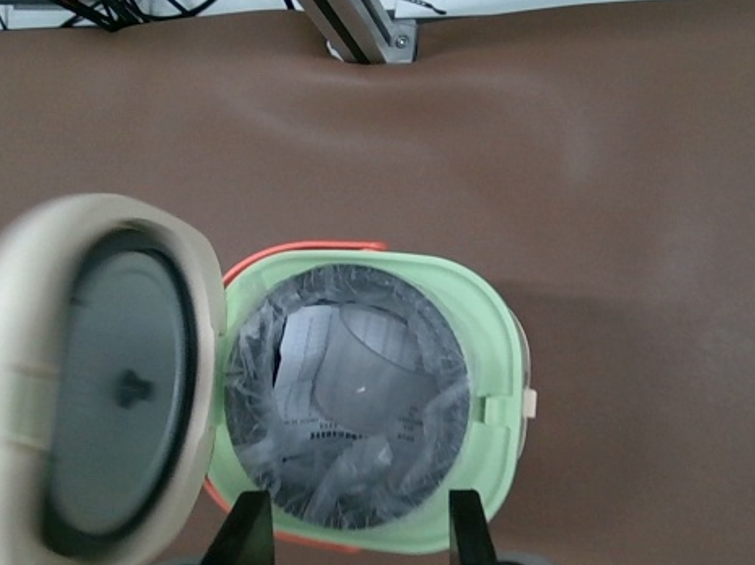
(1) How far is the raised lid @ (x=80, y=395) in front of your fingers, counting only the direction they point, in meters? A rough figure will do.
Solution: 0.04 m.
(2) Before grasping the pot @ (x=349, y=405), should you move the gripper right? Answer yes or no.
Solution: No.
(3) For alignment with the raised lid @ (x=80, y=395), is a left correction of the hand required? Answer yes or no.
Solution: Yes.
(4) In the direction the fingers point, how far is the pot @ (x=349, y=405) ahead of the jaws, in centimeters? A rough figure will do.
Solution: 10 cm.
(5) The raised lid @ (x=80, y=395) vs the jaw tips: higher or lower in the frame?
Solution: Higher.
